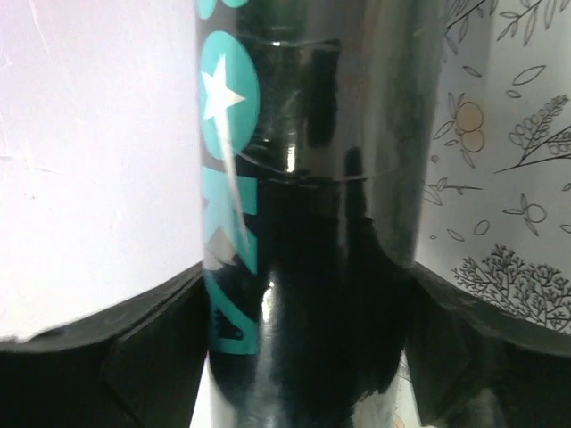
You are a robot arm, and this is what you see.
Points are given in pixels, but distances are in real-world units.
1. What's the length of the vector from the point at (x=333, y=154) to the point at (x=466, y=283)? A rough figure will do. Tell me briefly.
About 78 mm apart.
2. Find the depth of the point at (x=548, y=204). A rough figure will do. Answer in a sentence.
The depth is 105 mm.
3. I'd like the distance from the camera to the point at (x=338, y=409). A rough figure will do. Tell me briefly.
119 mm from the camera.
4. Which of the two, the point at (x=333, y=154) or the point at (x=466, y=283), is further from the camera? Answer in a sentence.
It would be the point at (x=466, y=283).
5. Of the point at (x=250, y=232) and the point at (x=509, y=316), which sits deeper in the scene? Tell me briefly.
The point at (x=250, y=232), I'd say.
6. What is the depth value of the point at (x=168, y=141)? A rough figure will do. Tell me briefly.
370 mm, roughly.
7. In three-dimensional space, how far apart are the point at (x=168, y=141) and the point at (x=548, y=204)? A rough figure will do. Tell me briefly.
Straight line: 330 mm.
